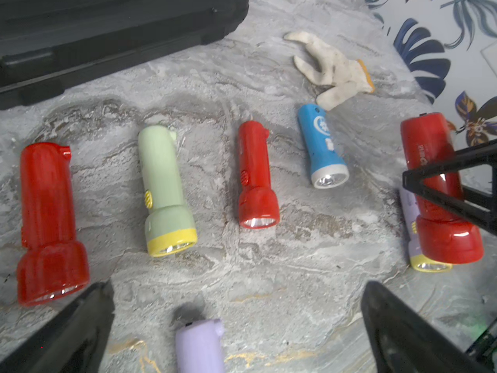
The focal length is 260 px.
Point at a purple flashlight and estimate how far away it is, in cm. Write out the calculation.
Position in the image: (198, 354)
Edge pixels: (176, 361), (224, 357)
Size in pixels = √((224 − 176)² + (361 − 357)²) = 48 px
Real size ≈ 3.8 cm
Distance from the camera = focal length × real size ÷ size in pixels = 260 × 3.8 ÷ 48 = 20.6 cm
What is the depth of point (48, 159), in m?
0.23
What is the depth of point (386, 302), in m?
0.08
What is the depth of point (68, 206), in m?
0.23
